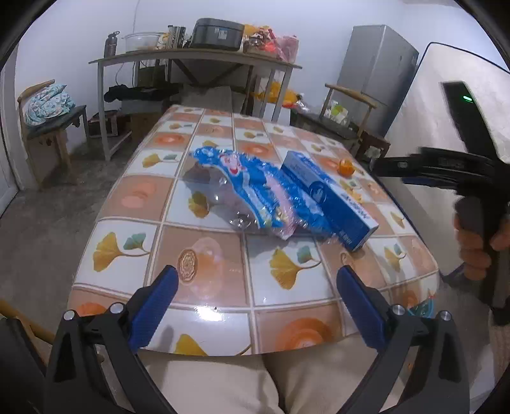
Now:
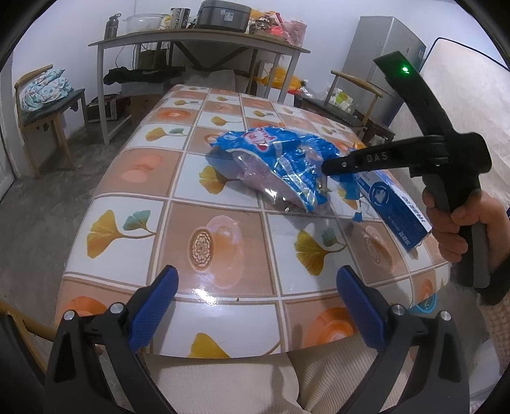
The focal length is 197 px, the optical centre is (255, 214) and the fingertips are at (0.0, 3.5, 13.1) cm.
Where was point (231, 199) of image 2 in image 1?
[215, 222]
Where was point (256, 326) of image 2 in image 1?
[231, 331]
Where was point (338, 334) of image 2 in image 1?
[306, 342]
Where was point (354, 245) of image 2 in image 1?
[329, 261]
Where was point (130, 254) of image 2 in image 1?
[129, 269]
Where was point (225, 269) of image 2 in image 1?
[206, 283]
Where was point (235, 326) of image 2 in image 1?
[212, 330]
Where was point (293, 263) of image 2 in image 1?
[266, 278]
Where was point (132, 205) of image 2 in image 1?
[131, 228]
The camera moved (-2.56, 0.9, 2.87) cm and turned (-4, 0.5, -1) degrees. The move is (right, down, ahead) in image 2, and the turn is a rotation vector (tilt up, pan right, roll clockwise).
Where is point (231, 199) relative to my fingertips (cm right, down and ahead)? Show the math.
Same point in image 1: (215, 222)
Lens distortion: small
Without the rotation = (215, 222) rotated by (4, -0.5, 1) degrees = (213, 208)
Disparity in x = 213 − 231 = -18 px
Pixels from centre = 213 − 255 = -42 px
Depth = (focal length × move right − pixels from centre × move ahead) / disparity = (197 × (-2.56) − (-42) × 2.87) / (-18) = (-504.32 − (-120.54)) / (-18) = -383.78 / (-18) = 21.3 cm
Right of the camera = (x − centre x) × depth / focal length = (231 − 255) × 21.3 / 197 = -2.6 cm
Down from the camera = (y − centre y) × depth / focal length = (199 − 214) × 21.3 / 197 = -1.6 cm
Offset = (right, down, depth) − fingertips = (-2.6, -1.6, 21.3) − (0.0, 3.5, 13.1) = (-2.6, -5.1, 8.2) cm
Between the fingers? no
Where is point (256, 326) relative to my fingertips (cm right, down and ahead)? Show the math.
Same point in image 1: (231, 331)
Lens distortion: too large to triangulate
Estimated depth ≈ 12.9 cm
Right of the camera ≈ 0.1 cm
Down from the camera ≈ 8.4 cm
Offset = (right, down, depth) − fingertips = (0.1, 8.4, 12.9) − (0.0, 3.5, 13.1) = (0.1, 4.9, -0.2) cm
Between the fingers? no
